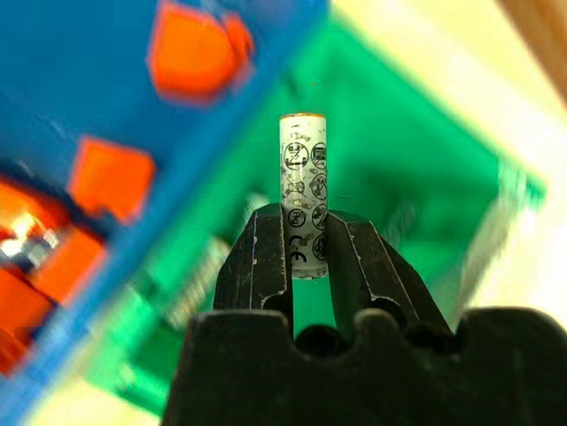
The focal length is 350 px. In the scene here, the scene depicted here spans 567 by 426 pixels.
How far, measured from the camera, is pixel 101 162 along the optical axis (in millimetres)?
155

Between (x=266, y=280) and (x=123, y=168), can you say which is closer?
(x=266, y=280)

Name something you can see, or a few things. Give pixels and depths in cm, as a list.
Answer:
- battery [304, 196]: 9.8 cm

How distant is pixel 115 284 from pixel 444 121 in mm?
132

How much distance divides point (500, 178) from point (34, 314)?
202mm

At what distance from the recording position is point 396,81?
129mm

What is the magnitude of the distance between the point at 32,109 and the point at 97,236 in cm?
6.9

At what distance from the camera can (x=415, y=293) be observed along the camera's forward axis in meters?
0.065

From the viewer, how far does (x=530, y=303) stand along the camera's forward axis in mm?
212

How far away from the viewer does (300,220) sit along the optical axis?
0.324ft

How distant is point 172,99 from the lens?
175 mm

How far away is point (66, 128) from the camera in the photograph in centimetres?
16.6

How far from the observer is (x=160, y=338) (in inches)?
5.83

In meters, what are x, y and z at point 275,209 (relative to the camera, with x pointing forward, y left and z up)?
(0.099, 0.001, 0.001)

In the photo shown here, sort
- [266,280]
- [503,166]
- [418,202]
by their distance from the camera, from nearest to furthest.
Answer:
[266,280] < [503,166] < [418,202]

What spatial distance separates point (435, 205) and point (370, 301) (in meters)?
0.119

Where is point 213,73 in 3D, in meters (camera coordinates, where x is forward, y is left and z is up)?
(0.158, 0.030, 0.063)

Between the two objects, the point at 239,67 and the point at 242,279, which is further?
the point at 239,67
